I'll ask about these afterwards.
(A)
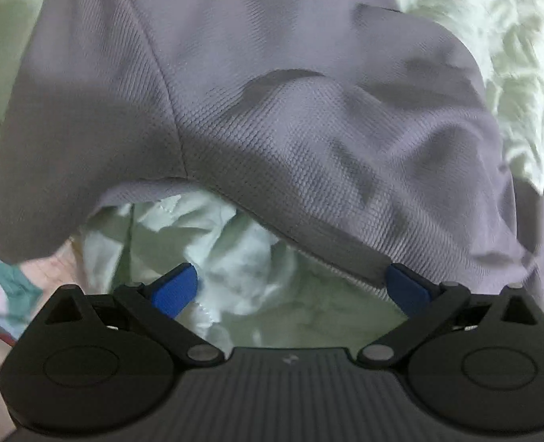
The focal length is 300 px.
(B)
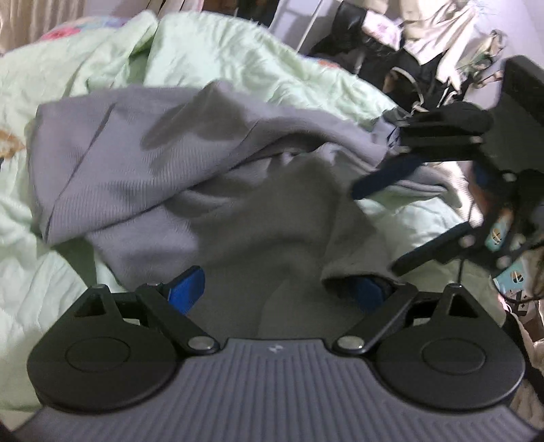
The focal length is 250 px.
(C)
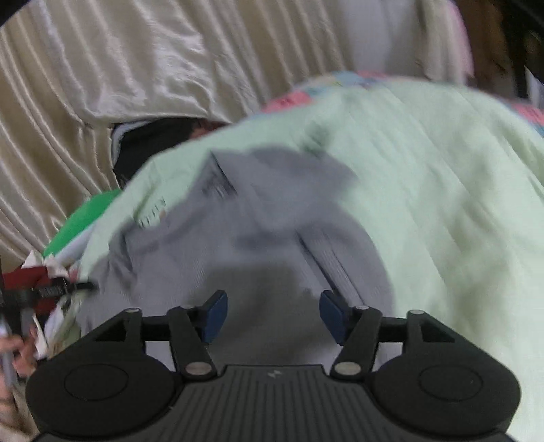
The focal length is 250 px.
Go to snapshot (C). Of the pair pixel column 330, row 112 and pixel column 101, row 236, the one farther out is pixel column 101, row 236.
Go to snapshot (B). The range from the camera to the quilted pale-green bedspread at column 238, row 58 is 19.9 inches.
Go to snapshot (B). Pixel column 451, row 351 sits 1.9 inches from the camera.
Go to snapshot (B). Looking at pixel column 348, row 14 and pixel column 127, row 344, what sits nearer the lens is pixel column 127, row 344.
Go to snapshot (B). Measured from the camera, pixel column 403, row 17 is 41.1 inches away.
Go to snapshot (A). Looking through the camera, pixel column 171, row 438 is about 1.5 inches away.
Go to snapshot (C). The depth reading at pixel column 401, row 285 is 10.1 inches.
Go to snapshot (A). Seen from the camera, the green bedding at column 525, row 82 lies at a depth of 11.6 inches.
